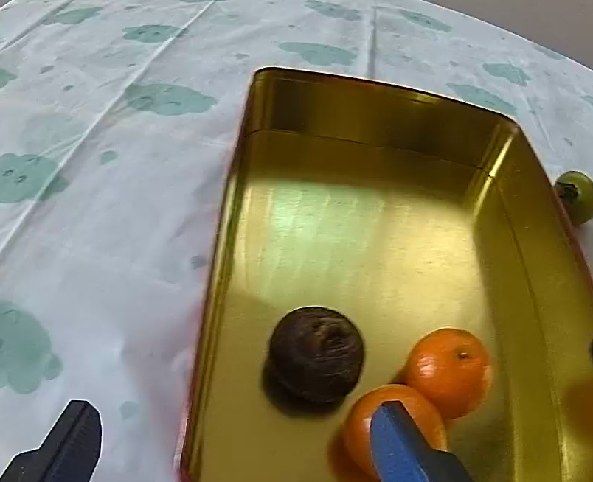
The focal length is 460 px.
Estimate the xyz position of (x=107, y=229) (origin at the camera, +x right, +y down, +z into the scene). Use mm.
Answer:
(-99, -7, 224)

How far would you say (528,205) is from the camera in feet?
0.830

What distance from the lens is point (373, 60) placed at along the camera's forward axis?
0.396 metres

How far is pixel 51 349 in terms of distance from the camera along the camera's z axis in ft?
0.576

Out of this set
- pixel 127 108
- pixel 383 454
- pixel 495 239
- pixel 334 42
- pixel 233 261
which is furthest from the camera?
pixel 334 42

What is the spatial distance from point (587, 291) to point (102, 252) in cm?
24.1

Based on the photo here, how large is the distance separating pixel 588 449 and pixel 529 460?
3.0 cm

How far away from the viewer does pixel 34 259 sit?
20.4cm

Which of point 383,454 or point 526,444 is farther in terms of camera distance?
point 526,444

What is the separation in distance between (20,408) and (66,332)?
0.042 metres

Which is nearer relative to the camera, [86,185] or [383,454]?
[383,454]

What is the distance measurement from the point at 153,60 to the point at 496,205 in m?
0.289

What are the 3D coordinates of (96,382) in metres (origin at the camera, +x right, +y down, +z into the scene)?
(-0.083, 0.058, 0.170)

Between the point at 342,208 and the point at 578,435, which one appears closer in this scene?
the point at 578,435

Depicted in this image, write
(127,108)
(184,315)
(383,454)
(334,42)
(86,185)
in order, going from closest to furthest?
(383,454)
(184,315)
(86,185)
(127,108)
(334,42)

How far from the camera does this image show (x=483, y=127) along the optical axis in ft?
0.915

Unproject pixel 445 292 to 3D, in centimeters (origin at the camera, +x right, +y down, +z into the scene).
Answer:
(7.9, 2.6, 23.1)

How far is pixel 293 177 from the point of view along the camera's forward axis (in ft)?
0.880

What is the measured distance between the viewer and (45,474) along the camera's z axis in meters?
0.069

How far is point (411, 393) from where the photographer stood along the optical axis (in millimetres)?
160

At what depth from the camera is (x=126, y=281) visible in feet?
0.673

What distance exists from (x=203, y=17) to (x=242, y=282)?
1.085ft

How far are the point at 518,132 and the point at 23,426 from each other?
0.316 m
